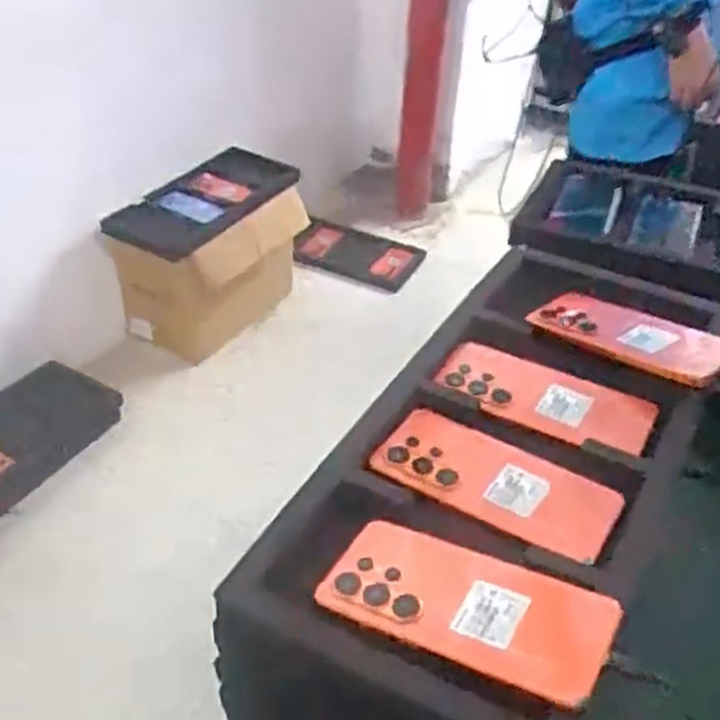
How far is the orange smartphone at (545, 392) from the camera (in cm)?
65.8
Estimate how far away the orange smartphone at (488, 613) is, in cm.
49.3
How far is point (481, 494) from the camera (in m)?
0.582
